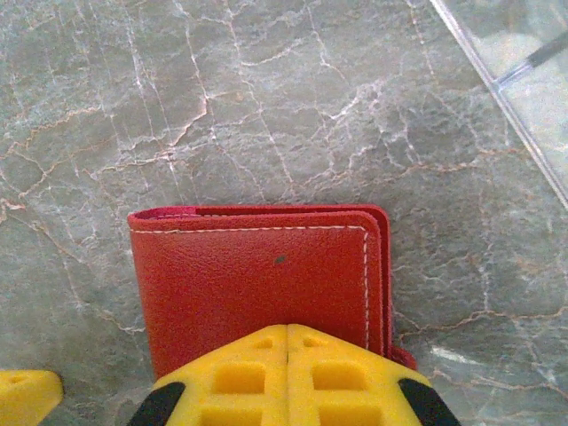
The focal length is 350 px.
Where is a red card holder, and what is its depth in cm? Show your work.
Location: (225, 272)
Edge pixels: (139, 292), (389, 283)
Span in the image = √((389 − 139)² + (292 − 283)²) = 250 px
Actual span ≈ 7.1 cm
Depth = focal length × actual span / span in the image = 350 × 7.1 / 250 = 9.9 cm
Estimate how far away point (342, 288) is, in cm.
8.8
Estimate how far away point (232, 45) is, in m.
0.098
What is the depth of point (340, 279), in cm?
8.8
